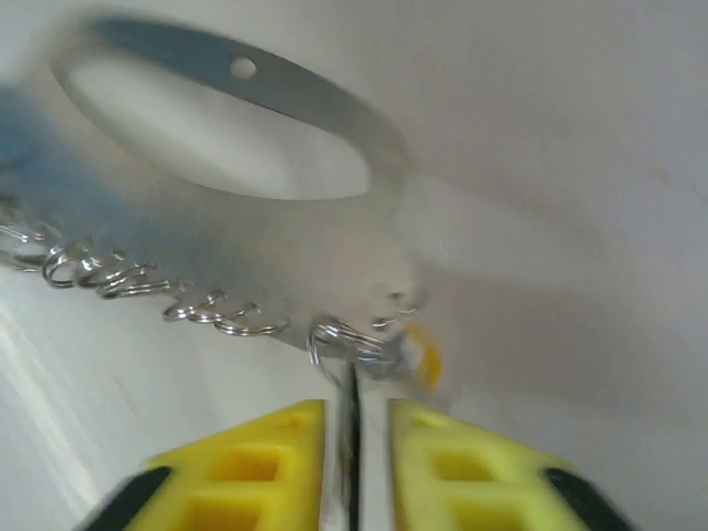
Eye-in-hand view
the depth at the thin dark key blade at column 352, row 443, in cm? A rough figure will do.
16 cm
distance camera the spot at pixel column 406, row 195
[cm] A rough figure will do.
17 cm
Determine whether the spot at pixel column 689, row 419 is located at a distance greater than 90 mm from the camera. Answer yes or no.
Yes
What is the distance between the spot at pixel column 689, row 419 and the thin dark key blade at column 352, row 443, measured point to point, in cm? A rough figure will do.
18 cm
